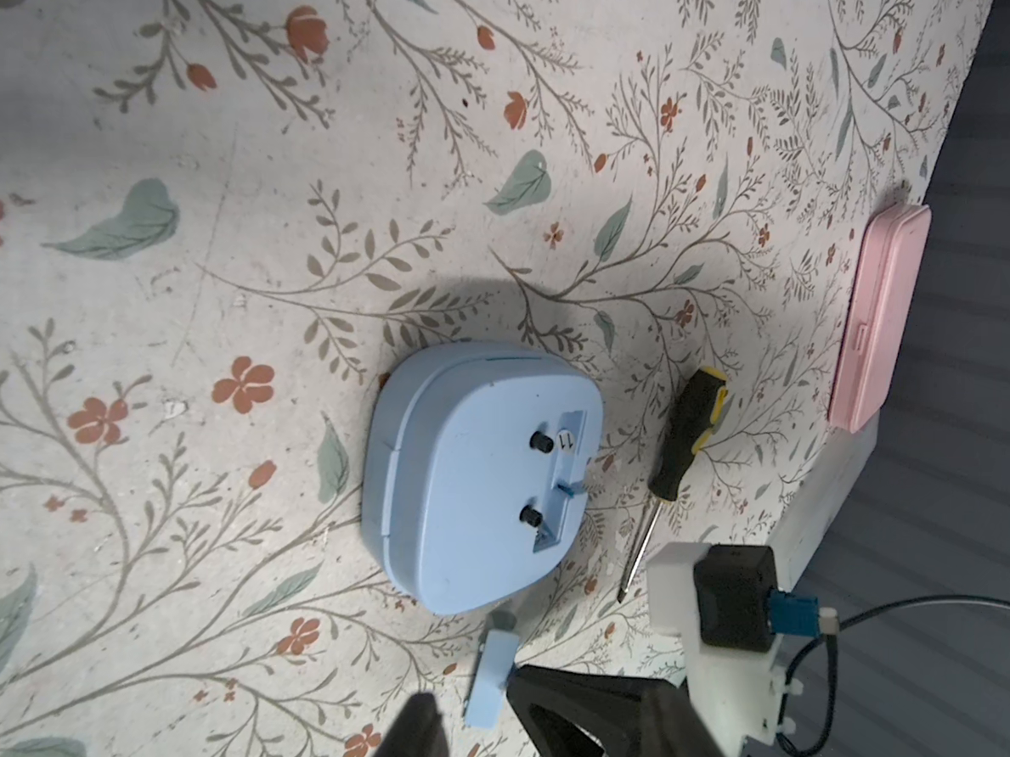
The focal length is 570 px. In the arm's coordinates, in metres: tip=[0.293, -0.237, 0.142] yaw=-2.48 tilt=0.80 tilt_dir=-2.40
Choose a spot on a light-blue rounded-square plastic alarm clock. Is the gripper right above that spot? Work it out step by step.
Light-blue rounded-square plastic alarm clock: pixel (485, 427)
Spot straight below the gripper: (246, 453)
Gap right in the image ≈ 0.062 m
Gap up in the image ≈ 0.000 m
Image right, in the arm's axes = (cos(yaw), sin(yaw)) = (cos(-2.48), sin(-2.48)) = (-0.789, -0.614)
Image up, in the arm's axes = (-sin(yaw), cos(yaw)) = (0.614, -0.789)
Move = gap right × image right + gap up × image up = 0.062 × (-0.789, -0.614) + 0.000 × (0.614, -0.789) = (-0.049, -0.038) m
Goal = tip + move = (0.293, -0.237) + (-0.049, -0.038) = (0.244, -0.275) m
Length of the move = √((-0.049)² + (-0.038)²) = 0.062 m
Lined up (within 0.02 m)? 0.062 ≥ 0.02, so no
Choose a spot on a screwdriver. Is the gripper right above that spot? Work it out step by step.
Screwdriver: pixel (695, 416)
Spot straight below the gripper: (246, 453)
Gap right in the image ≈ 0.238 m
Gap up in the image ≈ -0.061 m (measured parallel to the ground, though from here the point appears above the landing spot)
Image right, in the arm's axes = (cos(yaw), sin(yaw)) = (cos(-2.48), sin(-2.48)) = (-0.789, -0.614)
Image up, in the arm's axes = (-sin(yaw), cos(yaw)) = (0.614, -0.789)
Move = gap right × image right + gap up × image up = 0.238 × (-0.789, -0.614) + (-0.061) × (0.614, -0.789) = (-0.225, -0.098) m
Goal = tip + move = (0.293, -0.237) + (-0.225, -0.098) = (0.068, -0.335) m
Length of the move = √((-0.225)² + (-0.098)²) = 0.245 m
Lined up (within 0.02 m)? 0.245 ≥ 0.02, so no
